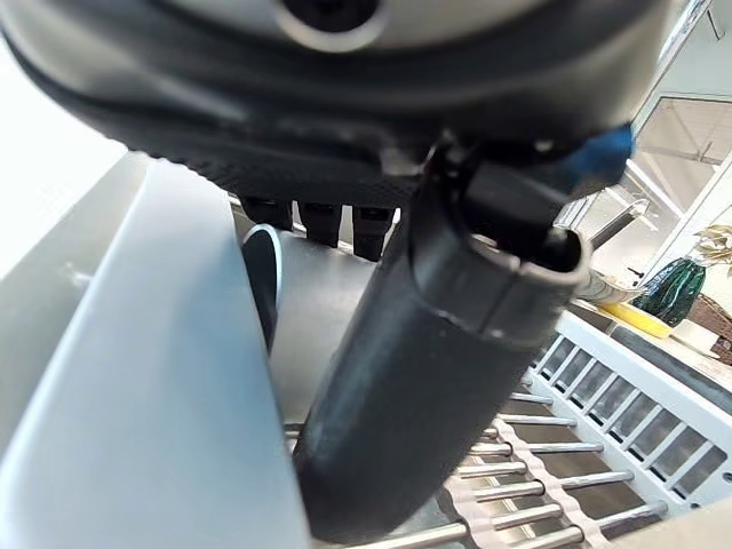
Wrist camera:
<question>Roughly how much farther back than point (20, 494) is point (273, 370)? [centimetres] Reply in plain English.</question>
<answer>6.3 centimetres, approximately.</answer>
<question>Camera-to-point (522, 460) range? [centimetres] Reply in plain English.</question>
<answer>It's about 20.8 centimetres away.</answer>
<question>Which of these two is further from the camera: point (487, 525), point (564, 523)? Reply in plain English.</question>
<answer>It's point (564, 523).</answer>
